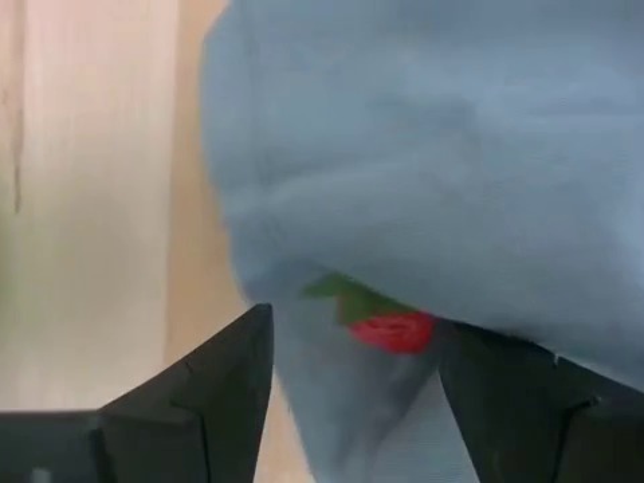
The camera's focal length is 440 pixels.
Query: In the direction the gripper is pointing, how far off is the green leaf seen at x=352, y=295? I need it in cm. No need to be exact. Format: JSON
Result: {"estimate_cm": 1}
